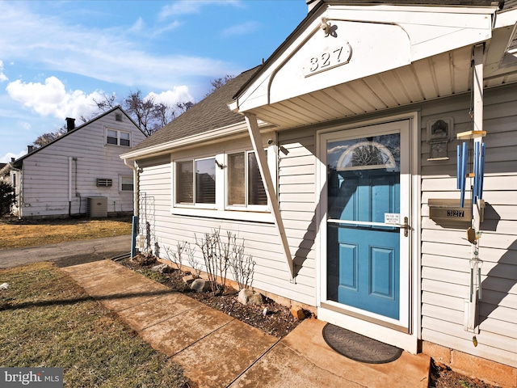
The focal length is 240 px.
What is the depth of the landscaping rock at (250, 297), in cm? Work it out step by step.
Endpoints: (237, 297), (263, 298)
True size ≈ 38.0 cm
Size in pixels = √((263 - 237)² + (298 - 297)²) = 26 px
Depth = focal length · true size / size in pixels = 240 · 38.0 / 26 = 350.8 cm
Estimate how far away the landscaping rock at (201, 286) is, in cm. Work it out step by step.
Endpoints: (190, 285), (210, 285)
True size ≈ 35.6 cm
Size in pixels = 210 - 190 = 20 px
Depth = focal length · true size / size in pixels = 240 · 35.6 / 20 = 427.2 cm
